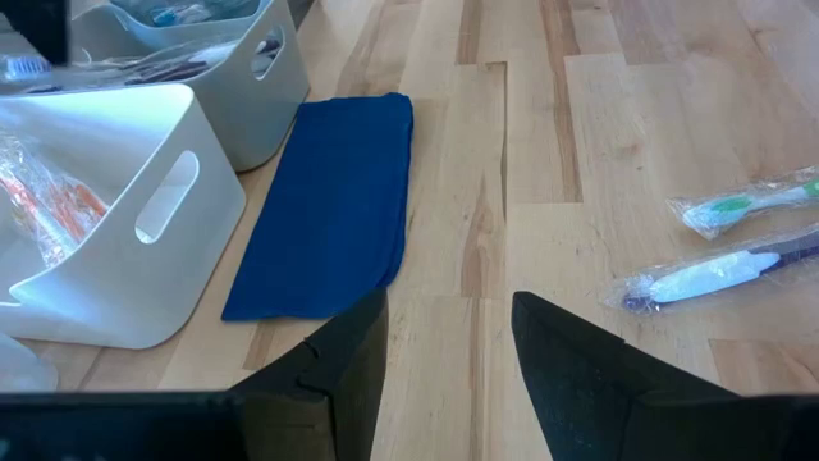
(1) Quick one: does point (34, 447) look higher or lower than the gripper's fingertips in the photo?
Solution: Lower.
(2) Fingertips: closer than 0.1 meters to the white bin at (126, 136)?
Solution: No.
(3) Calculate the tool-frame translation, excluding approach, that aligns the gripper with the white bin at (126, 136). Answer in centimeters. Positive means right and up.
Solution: (-20.1, 2.4)
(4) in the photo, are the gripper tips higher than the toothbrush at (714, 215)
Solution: No.
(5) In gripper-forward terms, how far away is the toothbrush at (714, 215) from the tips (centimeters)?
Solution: 9.8
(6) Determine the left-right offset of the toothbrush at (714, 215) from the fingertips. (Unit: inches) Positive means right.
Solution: 5.5
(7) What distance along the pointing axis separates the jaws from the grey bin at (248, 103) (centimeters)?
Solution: 19.3
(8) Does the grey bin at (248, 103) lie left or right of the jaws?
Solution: left
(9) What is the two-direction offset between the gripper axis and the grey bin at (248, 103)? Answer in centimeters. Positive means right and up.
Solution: (-12.1, 4.4)
